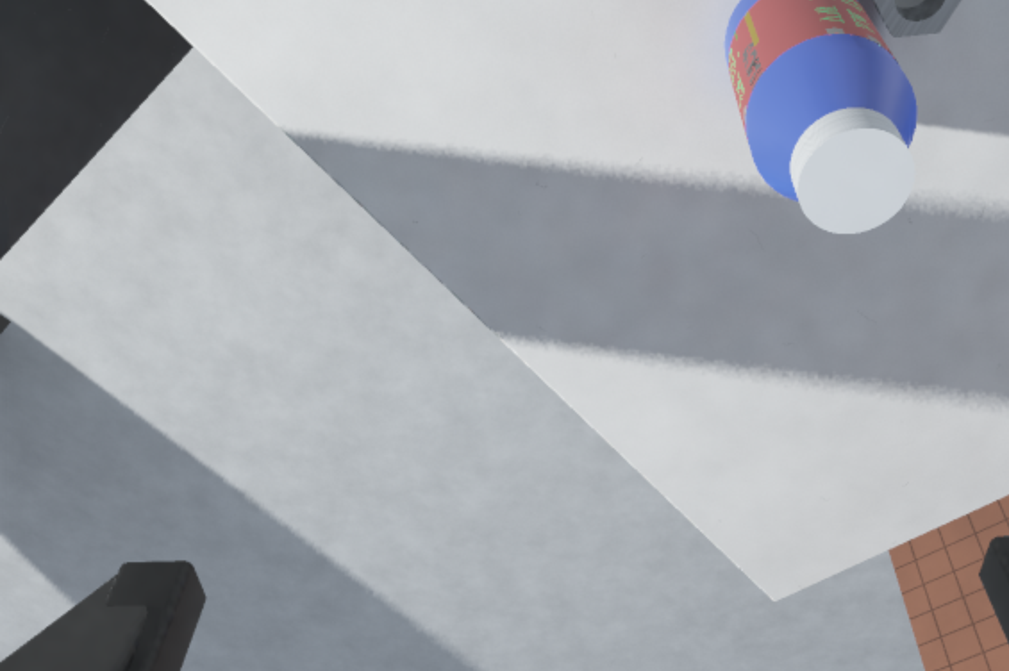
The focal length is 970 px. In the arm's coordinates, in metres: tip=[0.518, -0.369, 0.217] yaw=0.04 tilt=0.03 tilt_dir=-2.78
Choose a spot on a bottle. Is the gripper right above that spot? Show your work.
Bottle: pixel (824, 107)
Spot straight below the gripper: above the image
Gap right in the image ≈ 0.061 m
Gap up in the image ≈ -0.008 m
Image right, in the arm's axes = (cos(yaw), sin(yaw)) = (cos(0.04), sin(0.04)) = (0.999, 0.040)
Image up, in the arm's axes = (-sin(yaw), cos(yaw)) = (-0.040, 0.999)
Move = gap right × image right + gap up × image up = 0.061 × (0.999, 0.040) + (-0.008) × (-0.040, 0.999) = (0.061, -0.006) m
New position = tip + move = (0.518, -0.369) + (0.061, -0.006) = (0.579, -0.375) m
Distance to move = √(0.061² + (-0.006)²) = 0.061 m
Lined up (within 0.02 m)? 0.061 ≥ 0.02, so no
